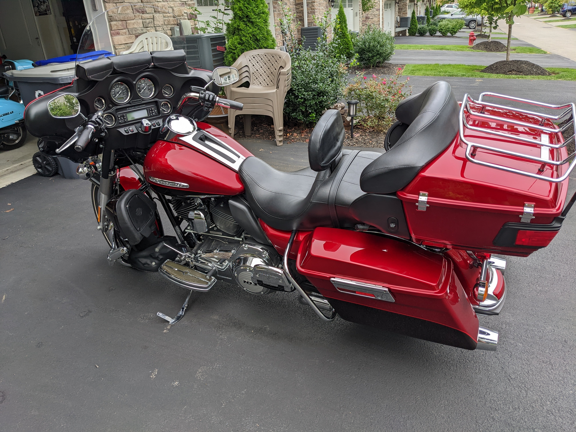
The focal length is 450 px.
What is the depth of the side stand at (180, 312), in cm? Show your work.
Edge pixels: (157, 315), (192, 291)
Real size: about 22.8 cm
Apparent size = sqrt((192 - 157)^2 + (315 - 291)^2) = 42 px
Depth = focal length * real size / apparent size = 450 * 22.8 / 42 = 244.3 cm
